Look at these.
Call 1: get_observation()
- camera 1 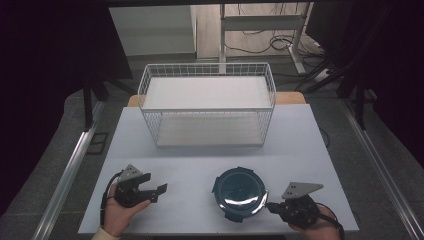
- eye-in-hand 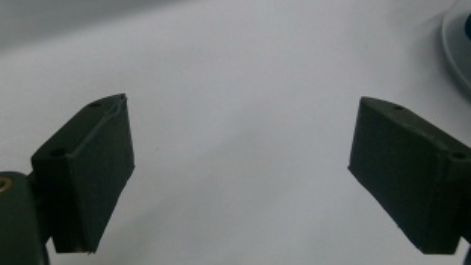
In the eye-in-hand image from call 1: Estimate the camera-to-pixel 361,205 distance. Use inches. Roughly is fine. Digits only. 7
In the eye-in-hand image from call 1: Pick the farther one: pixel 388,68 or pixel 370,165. pixel 388,68
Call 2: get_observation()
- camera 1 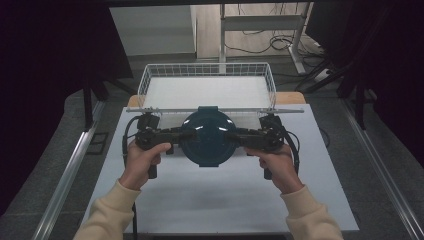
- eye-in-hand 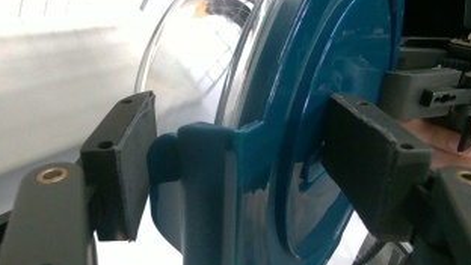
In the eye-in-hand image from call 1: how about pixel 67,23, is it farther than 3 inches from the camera Yes
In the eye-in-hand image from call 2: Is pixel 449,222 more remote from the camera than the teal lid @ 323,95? No
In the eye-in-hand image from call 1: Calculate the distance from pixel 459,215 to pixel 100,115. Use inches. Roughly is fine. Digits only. 4
